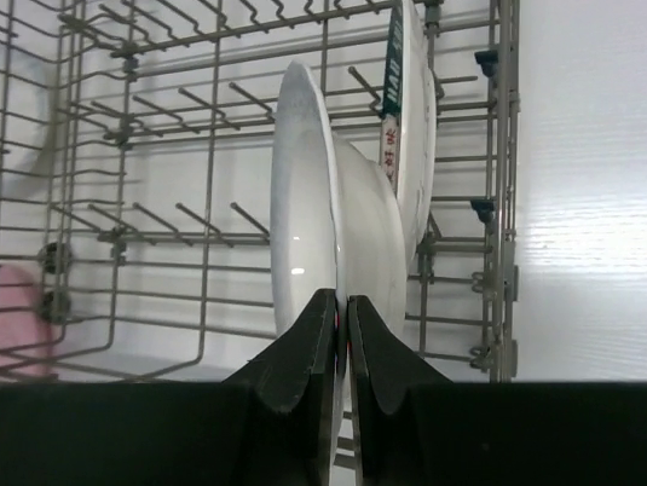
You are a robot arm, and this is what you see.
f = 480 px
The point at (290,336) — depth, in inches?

4.1

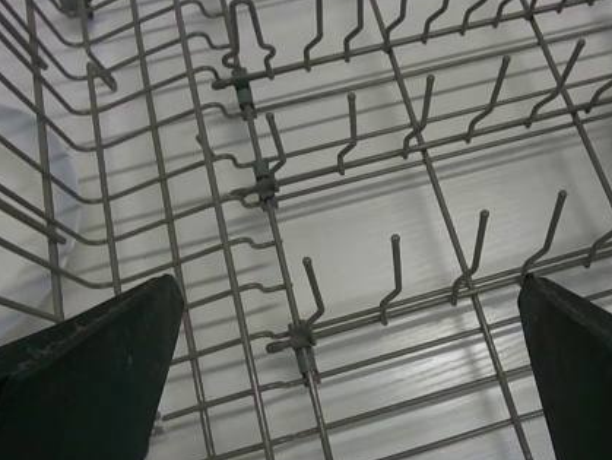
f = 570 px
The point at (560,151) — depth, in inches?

15.2

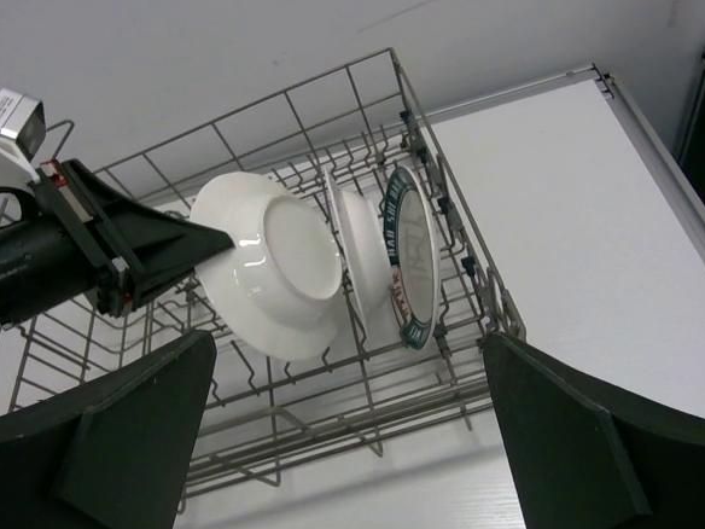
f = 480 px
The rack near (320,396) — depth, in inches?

20.7

